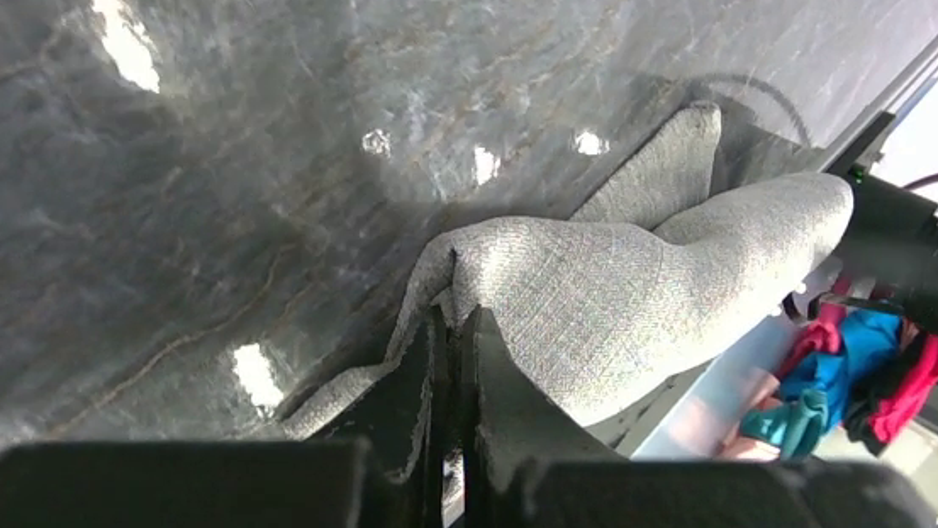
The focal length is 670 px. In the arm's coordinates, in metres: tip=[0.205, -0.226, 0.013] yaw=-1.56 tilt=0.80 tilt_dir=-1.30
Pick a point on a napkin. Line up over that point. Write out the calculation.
Napkin: pixel (642, 275)
Where the gripper would land: (426, 299)
Gap right in the image ≈ 0.053 m
Gap up in the image ≈ -0.010 m, after correcting for the viewing angle (in raw pixels, the point is above the landing spot)
Image right, in the arm's axes = (cos(yaw), sin(yaw)) = (cos(-1.56), sin(-1.56)) = (0.011, -1.000)
Image up, in the arm's axes = (-sin(yaw), cos(yaw)) = (1.000, 0.011)
Move = gap right · image right + gap up · image up = 0.053 · (0.011, -1.000) + (-0.010) · (1.000, 0.011) = (-0.009, -0.053) m
Target = tip + move = (0.205, -0.226) + (-0.009, -0.053) = (0.196, -0.279) m
Distance to move = √((-0.009)² + (-0.053)²) = 0.054 m
Lined up already (within 0.02 m)? 0.054 ≥ 0.02, so no
